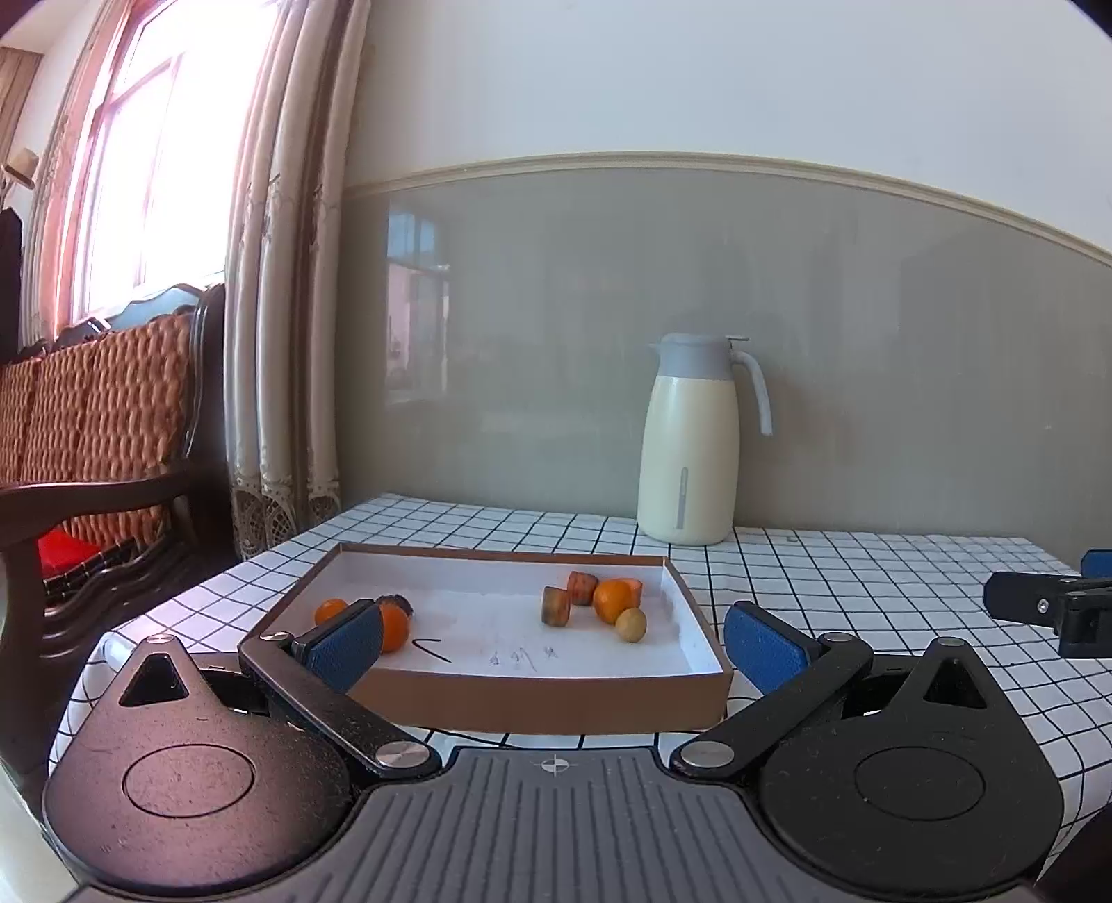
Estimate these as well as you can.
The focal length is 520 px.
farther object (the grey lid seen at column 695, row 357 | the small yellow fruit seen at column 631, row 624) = grey lid
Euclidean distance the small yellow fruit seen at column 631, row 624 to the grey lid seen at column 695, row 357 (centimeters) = 36
